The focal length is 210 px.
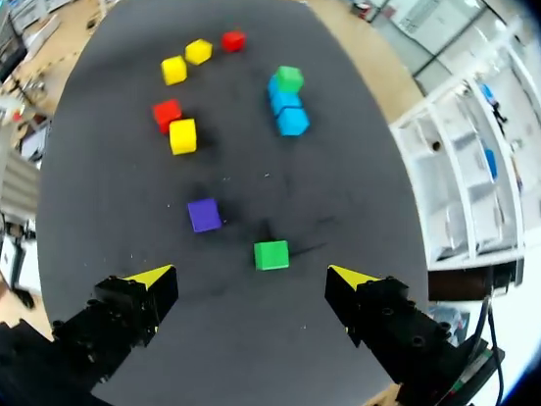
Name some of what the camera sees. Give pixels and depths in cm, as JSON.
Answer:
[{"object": "loose green cube", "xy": [270, 254], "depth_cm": 22.0}, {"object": "purple cube", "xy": [202, 216], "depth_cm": 20.5}]

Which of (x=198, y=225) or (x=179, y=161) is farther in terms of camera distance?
(x=179, y=161)

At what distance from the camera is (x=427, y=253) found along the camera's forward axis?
3.934ft

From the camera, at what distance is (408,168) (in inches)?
51.93

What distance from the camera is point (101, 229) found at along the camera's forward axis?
0.189 metres

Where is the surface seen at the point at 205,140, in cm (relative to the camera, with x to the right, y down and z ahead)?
(-8.6, -8.2, 25.6)

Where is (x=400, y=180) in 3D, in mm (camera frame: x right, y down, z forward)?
(265, -42, 361)

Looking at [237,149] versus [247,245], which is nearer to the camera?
[247,245]

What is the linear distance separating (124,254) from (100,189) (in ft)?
0.295

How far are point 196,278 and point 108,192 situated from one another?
0.505 feet

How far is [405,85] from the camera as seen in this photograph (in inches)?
78.28

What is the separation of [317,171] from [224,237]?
16.2cm

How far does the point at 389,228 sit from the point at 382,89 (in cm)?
211.3

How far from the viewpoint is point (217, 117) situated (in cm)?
27.0

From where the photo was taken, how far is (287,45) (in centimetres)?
36.5

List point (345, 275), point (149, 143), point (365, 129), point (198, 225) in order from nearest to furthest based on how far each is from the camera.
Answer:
point (345, 275) → point (198, 225) → point (149, 143) → point (365, 129)

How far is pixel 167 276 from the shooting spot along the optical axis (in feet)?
0.310

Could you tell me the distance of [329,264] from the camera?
0.888 feet
